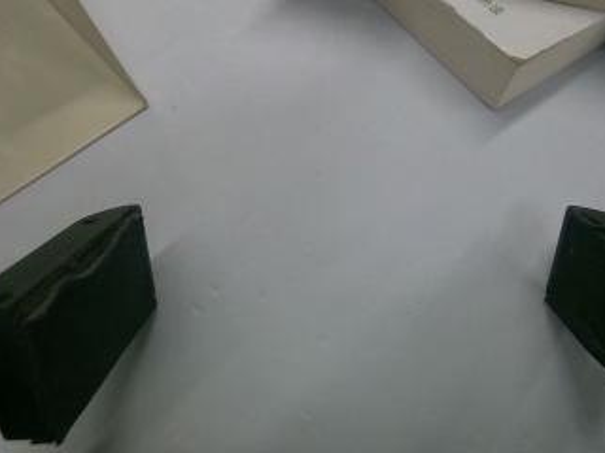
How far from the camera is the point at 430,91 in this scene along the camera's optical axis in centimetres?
11.9

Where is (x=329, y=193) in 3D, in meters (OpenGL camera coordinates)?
(0.007, 0.009, -0.107)

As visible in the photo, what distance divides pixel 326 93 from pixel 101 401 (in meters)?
0.096

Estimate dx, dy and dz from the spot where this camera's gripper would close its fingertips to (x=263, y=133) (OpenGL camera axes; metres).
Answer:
(-0.026, 0.028, -0.004)

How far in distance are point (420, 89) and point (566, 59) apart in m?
0.043

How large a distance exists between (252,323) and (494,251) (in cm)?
6.1

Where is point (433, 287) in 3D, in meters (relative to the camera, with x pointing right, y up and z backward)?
(0.031, -0.015, -0.096)

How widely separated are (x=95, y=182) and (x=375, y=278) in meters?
0.077

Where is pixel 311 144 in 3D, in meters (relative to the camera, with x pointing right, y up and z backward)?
(0.003, 0.023, -0.113)

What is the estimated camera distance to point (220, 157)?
112 mm

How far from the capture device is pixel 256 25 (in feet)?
0.434

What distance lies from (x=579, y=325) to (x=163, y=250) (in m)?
0.092

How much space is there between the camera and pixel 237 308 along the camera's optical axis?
0.314 ft

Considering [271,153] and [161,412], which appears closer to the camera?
[161,412]

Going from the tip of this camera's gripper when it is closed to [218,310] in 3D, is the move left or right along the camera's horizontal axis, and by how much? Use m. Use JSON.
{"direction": "left", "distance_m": 0.035}

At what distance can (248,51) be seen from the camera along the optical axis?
128 millimetres

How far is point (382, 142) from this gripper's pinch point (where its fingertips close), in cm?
2.6

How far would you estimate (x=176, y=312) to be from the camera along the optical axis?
9.6cm

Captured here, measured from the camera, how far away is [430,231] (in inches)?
4.00

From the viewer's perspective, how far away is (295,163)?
111 millimetres

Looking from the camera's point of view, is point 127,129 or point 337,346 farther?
point 127,129

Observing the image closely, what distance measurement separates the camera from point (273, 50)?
128 mm

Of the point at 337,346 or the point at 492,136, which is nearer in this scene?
the point at 337,346

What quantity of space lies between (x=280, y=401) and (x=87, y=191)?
0.073 m

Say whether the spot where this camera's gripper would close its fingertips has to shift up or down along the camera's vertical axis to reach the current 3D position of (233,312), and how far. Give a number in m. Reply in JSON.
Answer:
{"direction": "down", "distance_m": 0.018}
